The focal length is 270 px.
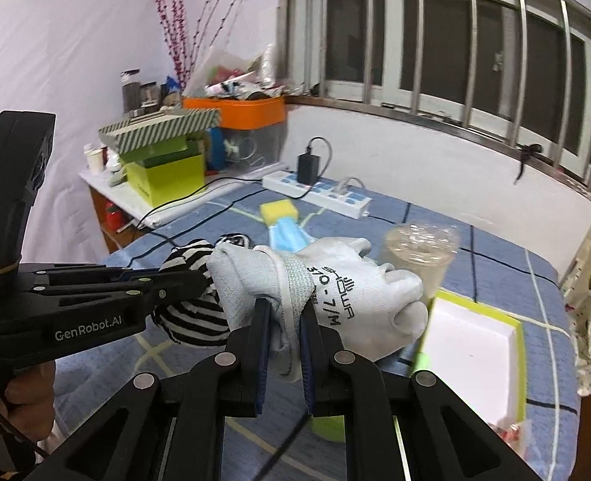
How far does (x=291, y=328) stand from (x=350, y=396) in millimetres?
50

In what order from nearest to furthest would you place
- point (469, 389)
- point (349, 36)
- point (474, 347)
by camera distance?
point (469, 389), point (474, 347), point (349, 36)

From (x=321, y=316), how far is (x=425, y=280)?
197 millimetres

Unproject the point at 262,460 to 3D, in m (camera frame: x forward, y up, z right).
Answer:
(0.166, -0.186, -0.025)

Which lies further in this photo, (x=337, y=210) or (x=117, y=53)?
(x=117, y=53)

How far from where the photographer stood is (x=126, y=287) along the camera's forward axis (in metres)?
0.111

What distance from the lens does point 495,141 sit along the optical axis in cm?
48.3

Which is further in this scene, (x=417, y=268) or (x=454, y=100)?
(x=454, y=100)

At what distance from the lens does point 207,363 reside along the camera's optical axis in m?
0.074

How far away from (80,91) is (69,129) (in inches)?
6.38

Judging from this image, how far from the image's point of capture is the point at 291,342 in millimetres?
113

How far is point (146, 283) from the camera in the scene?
126 millimetres

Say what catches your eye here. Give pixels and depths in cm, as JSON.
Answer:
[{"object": "white knit work glove", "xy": [347, 296], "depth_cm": 12.9}]

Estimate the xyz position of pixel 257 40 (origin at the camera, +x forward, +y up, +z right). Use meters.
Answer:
(0.685, 0.660, -0.114)

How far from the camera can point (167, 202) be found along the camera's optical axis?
0.552 m

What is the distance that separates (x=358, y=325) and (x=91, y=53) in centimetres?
122.9

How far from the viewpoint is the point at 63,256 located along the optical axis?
2.755 feet

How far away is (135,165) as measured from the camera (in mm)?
552
